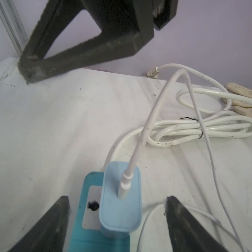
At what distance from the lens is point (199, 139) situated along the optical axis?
23.5 cm

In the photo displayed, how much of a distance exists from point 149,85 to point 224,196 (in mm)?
237

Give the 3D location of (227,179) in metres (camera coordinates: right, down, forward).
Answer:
(0.134, 0.066, 0.193)

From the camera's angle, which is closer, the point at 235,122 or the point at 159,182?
the point at 159,182

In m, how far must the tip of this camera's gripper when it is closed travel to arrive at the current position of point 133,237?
0.08

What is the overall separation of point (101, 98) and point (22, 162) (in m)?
0.17

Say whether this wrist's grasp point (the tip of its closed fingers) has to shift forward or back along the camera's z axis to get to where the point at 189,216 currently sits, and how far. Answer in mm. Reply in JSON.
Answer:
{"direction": "back", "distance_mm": 18}

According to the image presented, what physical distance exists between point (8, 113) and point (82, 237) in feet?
0.81

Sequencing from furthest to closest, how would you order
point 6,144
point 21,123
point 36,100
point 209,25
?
point 209,25
point 36,100
point 21,123
point 6,144

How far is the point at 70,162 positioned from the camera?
19.6cm

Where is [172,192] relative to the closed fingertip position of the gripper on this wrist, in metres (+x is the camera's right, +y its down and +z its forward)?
(0.060, 0.028, 0.081)

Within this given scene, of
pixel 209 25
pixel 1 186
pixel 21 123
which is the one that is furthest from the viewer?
pixel 209 25

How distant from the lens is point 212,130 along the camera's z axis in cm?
22.8

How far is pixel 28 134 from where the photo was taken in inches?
8.78

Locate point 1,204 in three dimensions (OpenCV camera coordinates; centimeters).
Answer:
(-14.3, 8.5, 15.7)

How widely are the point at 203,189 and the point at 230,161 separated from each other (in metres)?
0.07

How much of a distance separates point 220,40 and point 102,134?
1.113 feet

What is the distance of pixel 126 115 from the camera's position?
262mm

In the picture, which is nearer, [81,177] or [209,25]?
[81,177]

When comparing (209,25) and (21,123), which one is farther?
(209,25)

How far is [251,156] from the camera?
0.713 feet

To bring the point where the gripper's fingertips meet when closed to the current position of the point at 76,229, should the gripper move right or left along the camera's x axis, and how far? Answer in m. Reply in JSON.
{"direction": "left", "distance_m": 0.040}

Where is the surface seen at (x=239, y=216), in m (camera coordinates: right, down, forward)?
(0.127, 0.095, 0.165)

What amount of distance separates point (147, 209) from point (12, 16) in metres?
0.53

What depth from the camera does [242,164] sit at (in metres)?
0.21

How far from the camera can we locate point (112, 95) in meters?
0.30

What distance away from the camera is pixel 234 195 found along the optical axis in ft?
0.59
